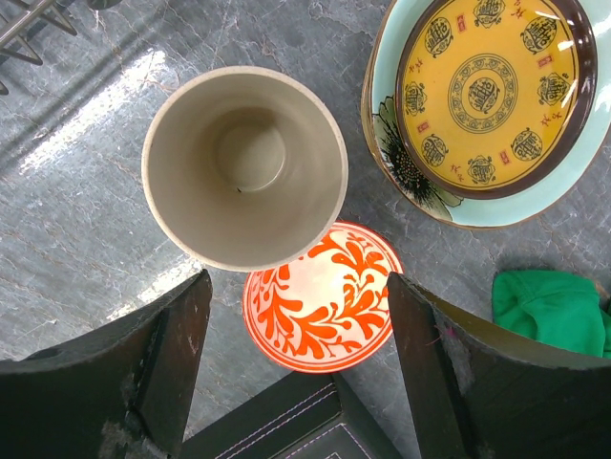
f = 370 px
Someone facing the camera is told to glance toward the yellow-gold plate at [497, 76]. With 12 o'clock straight ahead, should they glance nearer 9 o'clock or 3 o'clock? -> 9 o'clock
Which half of the picture would contain the part of the dish rack at [20, 52], left or right, after a flip that keeps the top and bottom edges where they are? -> right
